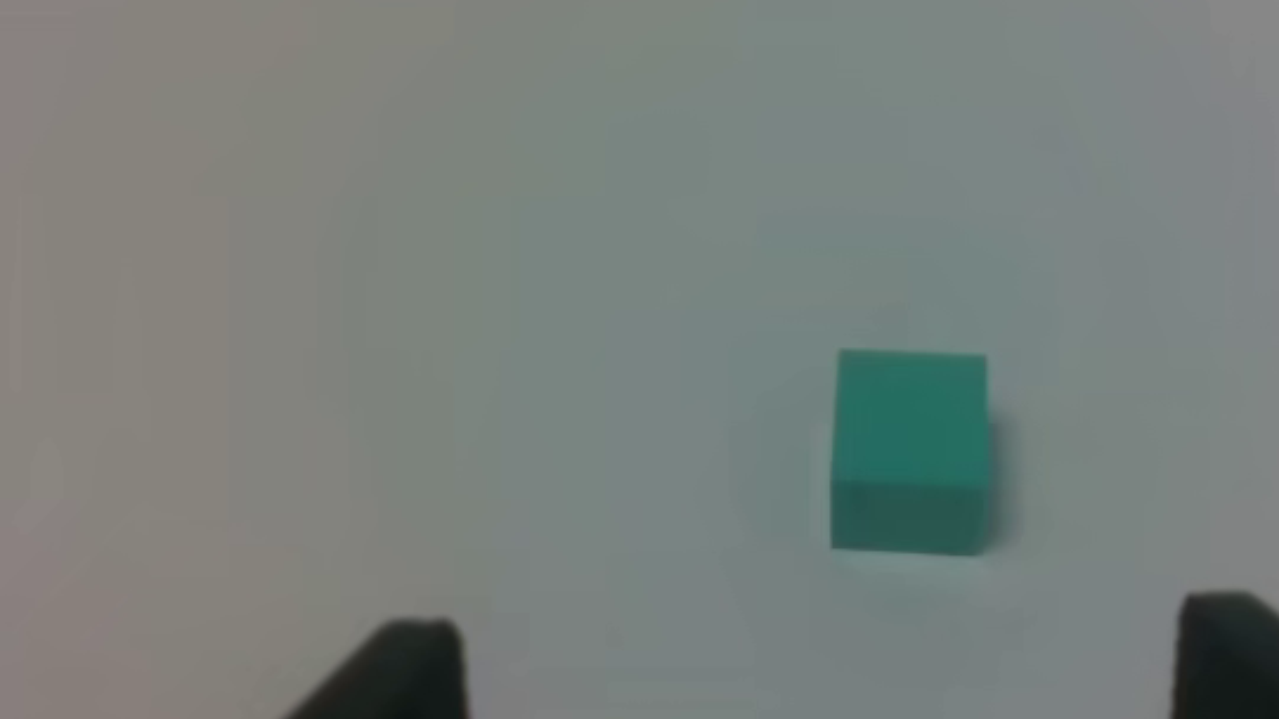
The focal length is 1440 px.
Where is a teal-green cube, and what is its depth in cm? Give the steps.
Pixel: (911, 457)
Edge pixels: (908, 552), (918, 354)
Span in the image = sqrt((918 - 908)**2 + (552 - 354)**2) = 198 px
True span ~ 5.3 cm
Distance from the camera = focal length * true span / span in the image = 1440 * 5.3 / 198 = 38.5 cm
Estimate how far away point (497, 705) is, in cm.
36.9
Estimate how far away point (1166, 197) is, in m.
0.46
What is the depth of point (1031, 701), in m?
0.36
